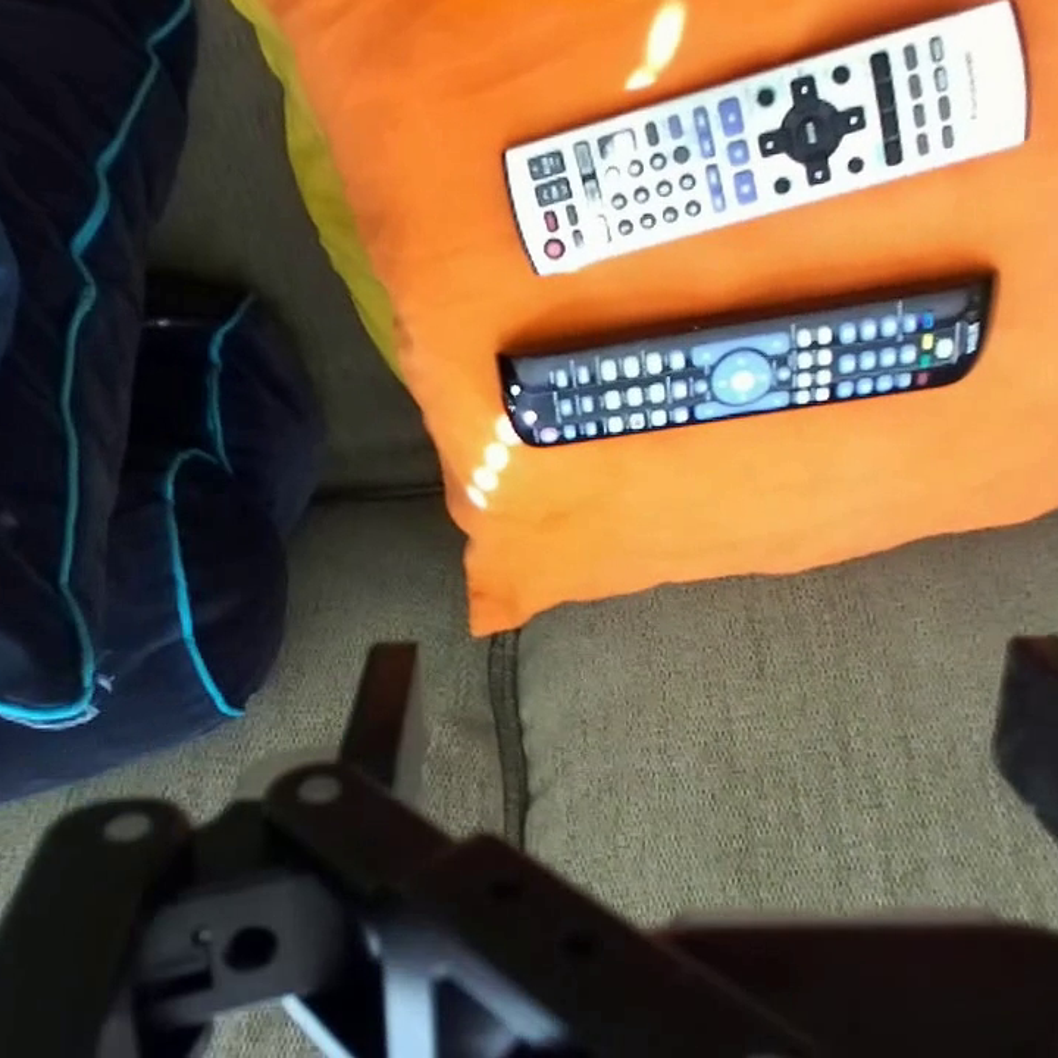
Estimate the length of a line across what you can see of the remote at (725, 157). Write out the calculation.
Real size ≈ 19.6 cm
Opposite edges: (516, 221), (1025, 67)
Size in the image = √((1025 - 516)² + (221 - 67)²) = 532 px
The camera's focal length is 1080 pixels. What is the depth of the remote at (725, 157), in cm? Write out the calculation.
Depth = focal length · real size / size in the image = 1080 · 19.6 / 532 = 39.8 cm
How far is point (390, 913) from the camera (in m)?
0.092
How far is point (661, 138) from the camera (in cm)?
41.5
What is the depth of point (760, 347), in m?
0.450
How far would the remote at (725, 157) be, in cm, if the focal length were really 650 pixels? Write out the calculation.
Depth = focal length · real size / size in the image = 650 · 19.6 / 532 = 23.9 cm
